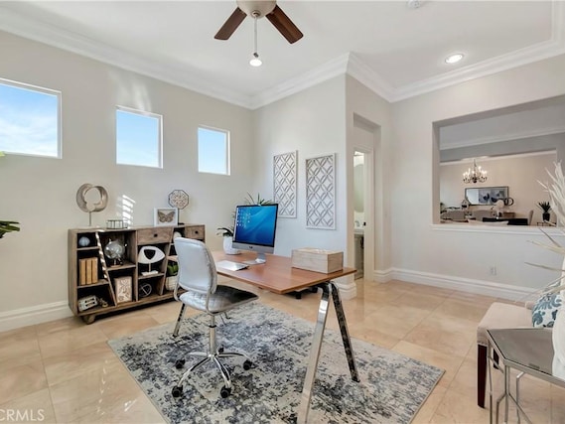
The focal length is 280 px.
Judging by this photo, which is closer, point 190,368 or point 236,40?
point 190,368

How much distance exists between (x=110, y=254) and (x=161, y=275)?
0.61 meters

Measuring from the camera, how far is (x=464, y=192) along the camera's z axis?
9.08 meters

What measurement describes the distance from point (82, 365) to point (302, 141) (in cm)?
350

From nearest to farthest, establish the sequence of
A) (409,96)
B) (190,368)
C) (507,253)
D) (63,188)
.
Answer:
(190,368)
(63,188)
(507,253)
(409,96)

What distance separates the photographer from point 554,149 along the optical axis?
6.38 metres

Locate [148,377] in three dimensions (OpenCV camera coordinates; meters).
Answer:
(-0.93, 1.15, 1.90)

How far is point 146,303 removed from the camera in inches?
127

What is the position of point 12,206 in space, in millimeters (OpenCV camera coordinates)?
(-2647, -59, 2666)

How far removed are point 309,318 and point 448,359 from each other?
4.25 ft

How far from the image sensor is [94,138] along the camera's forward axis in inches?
124

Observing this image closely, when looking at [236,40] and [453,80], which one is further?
[453,80]

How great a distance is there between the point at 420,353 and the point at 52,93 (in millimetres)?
4390

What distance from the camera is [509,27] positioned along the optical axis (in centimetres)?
294

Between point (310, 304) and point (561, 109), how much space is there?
238 inches

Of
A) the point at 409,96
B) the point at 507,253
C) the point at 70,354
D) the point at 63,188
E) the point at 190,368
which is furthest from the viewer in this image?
the point at 409,96

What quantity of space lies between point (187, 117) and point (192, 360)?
10.6 ft

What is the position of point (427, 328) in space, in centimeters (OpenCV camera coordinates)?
(142, 114, 273)

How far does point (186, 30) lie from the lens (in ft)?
9.58

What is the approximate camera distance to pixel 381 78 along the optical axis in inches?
160

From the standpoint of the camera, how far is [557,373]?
0.96 metres

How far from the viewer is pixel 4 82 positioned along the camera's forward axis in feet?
8.82

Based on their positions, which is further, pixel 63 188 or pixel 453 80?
pixel 453 80
